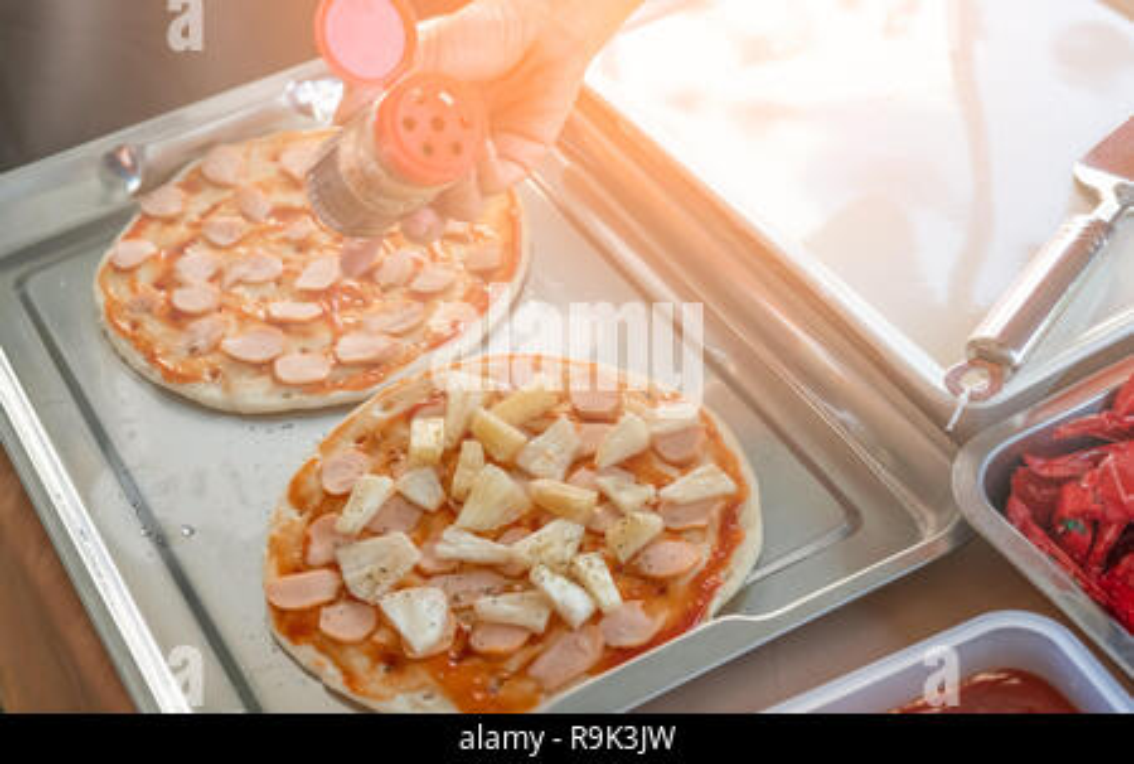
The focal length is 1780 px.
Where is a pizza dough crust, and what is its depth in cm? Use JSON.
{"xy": [396, 407], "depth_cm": 72.3}
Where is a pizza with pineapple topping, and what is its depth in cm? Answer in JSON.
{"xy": [507, 533], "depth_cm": 67.3}
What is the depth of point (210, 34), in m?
0.912
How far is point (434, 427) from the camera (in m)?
0.696
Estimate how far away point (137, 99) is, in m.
0.896
